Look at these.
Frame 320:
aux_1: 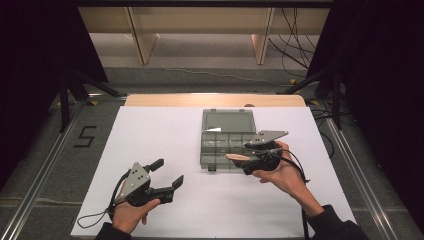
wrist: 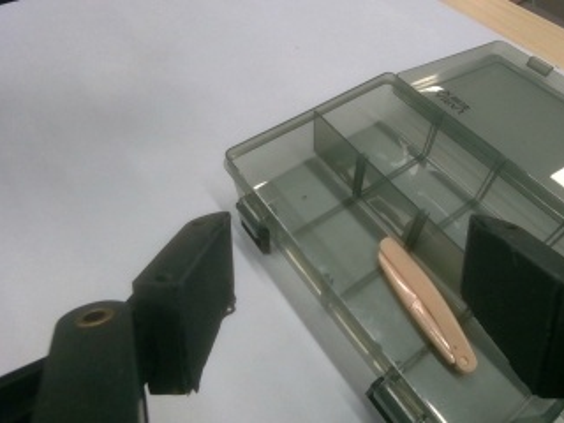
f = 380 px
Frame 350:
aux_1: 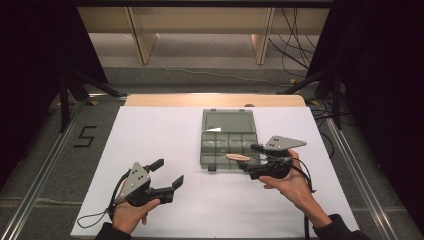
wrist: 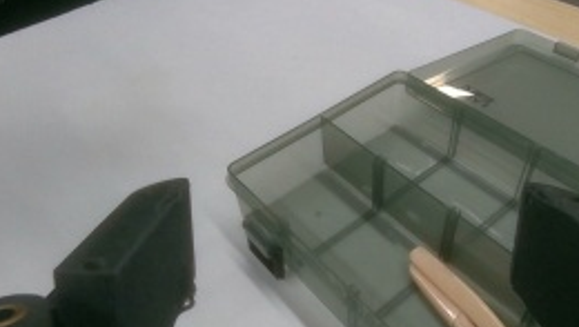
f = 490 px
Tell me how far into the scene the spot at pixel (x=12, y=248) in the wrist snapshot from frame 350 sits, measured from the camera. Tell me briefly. Its depth is about 28.4cm.
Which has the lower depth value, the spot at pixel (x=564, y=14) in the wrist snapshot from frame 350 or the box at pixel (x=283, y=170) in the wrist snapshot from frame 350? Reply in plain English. Should be the box at pixel (x=283, y=170) in the wrist snapshot from frame 350.
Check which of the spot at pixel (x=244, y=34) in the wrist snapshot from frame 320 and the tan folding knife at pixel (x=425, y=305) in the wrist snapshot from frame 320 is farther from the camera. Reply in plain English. The spot at pixel (x=244, y=34) in the wrist snapshot from frame 320, I'd say.
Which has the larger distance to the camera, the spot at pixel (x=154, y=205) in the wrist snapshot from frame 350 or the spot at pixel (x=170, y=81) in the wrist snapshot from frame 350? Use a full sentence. My answer is the spot at pixel (x=170, y=81) in the wrist snapshot from frame 350.
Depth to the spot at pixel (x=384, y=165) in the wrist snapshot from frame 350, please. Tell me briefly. About 24.6cm from the camera.
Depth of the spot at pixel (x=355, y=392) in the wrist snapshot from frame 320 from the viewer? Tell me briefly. That's 18.5cm.
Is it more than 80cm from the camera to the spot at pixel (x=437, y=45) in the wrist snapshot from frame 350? No.
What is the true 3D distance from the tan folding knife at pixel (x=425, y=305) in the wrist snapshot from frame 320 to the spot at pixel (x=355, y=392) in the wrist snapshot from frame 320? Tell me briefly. ~5.6cm
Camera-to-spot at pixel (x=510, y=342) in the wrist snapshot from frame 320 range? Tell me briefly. That's 7.8cm.
